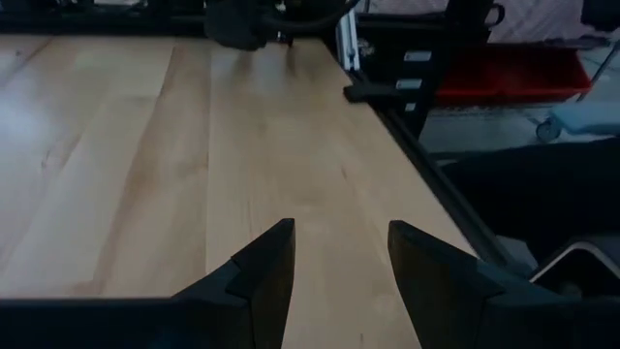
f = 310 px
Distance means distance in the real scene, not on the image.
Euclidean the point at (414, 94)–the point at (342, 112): 27.4 cm
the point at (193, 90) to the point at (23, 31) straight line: 25.4 cm
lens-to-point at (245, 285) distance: 6.1 cm
